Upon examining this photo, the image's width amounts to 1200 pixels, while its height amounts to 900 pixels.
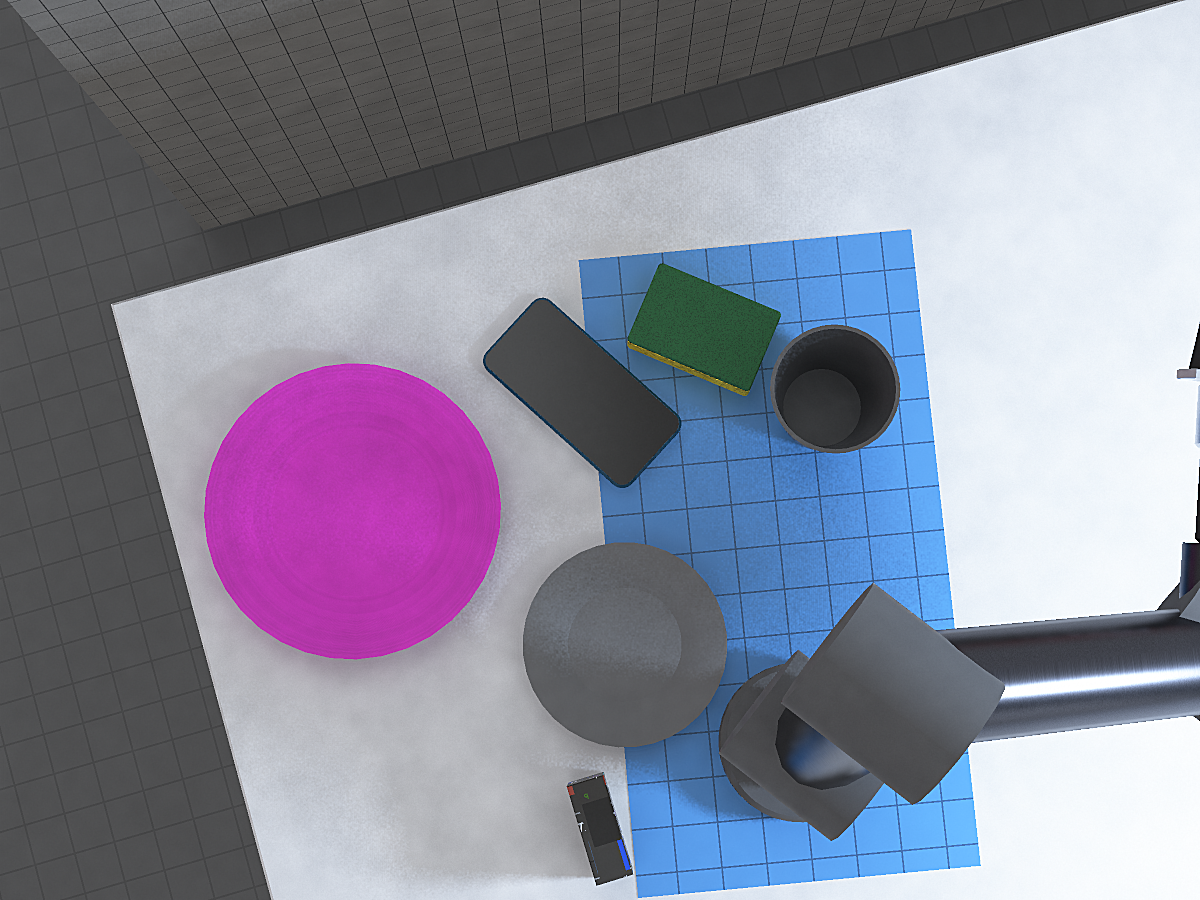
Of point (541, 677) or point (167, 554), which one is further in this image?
point (167, 554)

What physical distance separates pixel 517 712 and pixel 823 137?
486 millimetres

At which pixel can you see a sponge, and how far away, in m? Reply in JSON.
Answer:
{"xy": [703, 329], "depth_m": 1.701}

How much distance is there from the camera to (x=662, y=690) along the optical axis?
67.00 inches

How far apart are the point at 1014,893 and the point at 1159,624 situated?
357 mm

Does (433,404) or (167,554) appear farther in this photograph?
(167,554)

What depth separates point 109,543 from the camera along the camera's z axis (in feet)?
8.309

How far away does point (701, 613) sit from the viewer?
170.1 cm

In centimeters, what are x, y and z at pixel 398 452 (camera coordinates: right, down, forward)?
(-14.9, 0.2, 172.3)

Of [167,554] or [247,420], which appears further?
[167,554]

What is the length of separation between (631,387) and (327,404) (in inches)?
8.84

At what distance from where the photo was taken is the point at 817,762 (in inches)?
56.42

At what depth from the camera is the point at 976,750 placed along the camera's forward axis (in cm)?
170.1

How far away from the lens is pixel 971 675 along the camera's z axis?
1.304m

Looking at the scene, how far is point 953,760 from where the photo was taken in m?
1.284

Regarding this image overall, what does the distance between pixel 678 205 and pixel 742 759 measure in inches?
17.57

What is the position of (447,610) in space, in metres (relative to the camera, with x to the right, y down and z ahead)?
(-0.111, 0.116, 1.692)

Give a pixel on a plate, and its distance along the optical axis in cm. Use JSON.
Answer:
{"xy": [352, 511], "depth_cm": 171.9}

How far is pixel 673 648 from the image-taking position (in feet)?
5.597
